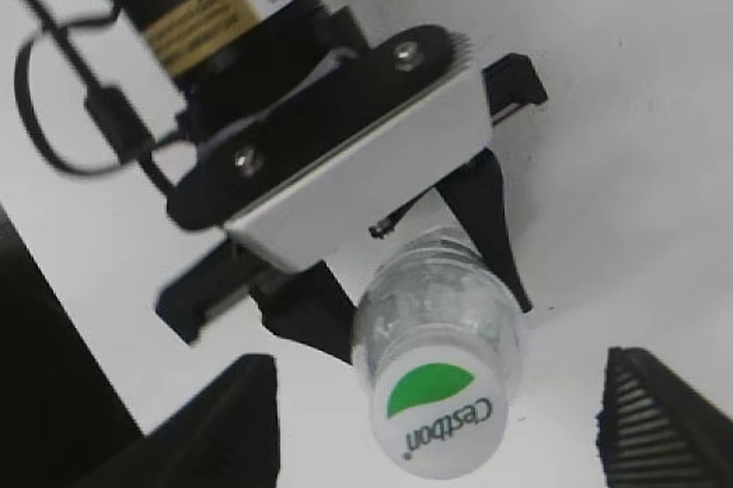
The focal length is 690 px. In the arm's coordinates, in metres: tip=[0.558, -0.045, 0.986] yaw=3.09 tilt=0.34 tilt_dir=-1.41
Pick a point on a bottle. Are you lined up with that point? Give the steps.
Bottle: at (437, 341)
Going straight down, the gripper lands at: (452, 365)
Offset right in the image ≈ -0.003 m
Offset up in the image ≈ 0.004 m
Image right, in the arm's axes = (cos(yaw), sin(yaw)) = (cos(3.09), sin(3.09)) = (-0.999, 0.052)
Image up, in the arm's axes = (-sin(yaw), cos(yaw)) = (-0.052, -0.999)
Move = offset right × image right + offset up × image up = -0.003 × (-0.999, 0.052) + 0.004 × (-0.052, -0.999) = (0.003, -0.004) m
Target = tip + move = (0.558, -0.045) + (0.003, -0.004) = (0.561, -0.049) m
Length of the move = √(0.003² + (-0.004)²) = 0.005 m
Lined up (within 0.02 m)? 0.005 < 0.02, so yes
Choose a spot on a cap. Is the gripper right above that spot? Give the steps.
Cap: at (440, 400)
Going straight down, the gripper lands at: (452, 365)
Offset right in the image ≈ -0.002 m
Offset up in the image ≈ -0.008 m
Image right, in the arm's axes = (cos(yaw), sin(yaw)) = (cos(3.09), sin(3.09)) = (-0.999, 0.052)
Image up, in the arm's axes = (-sin(yaw), cos(yaw)) = (-0.052, -0.999)
Move = offset right × image right + offset up × image up = -0.002 × (-0.999, 0.052) + (-0.008) × (-0.052, -0.999) = (0.002, 0.008) m
Target = tip + move = (0.558, -0.045) + (0.002, 0.008) = (0.560, -0.037) m
Length of the move = √(0.002² + 0.008²) = 0.008 m
Lined up (within 0.02 m)? 0.008 < 0.02, so yes
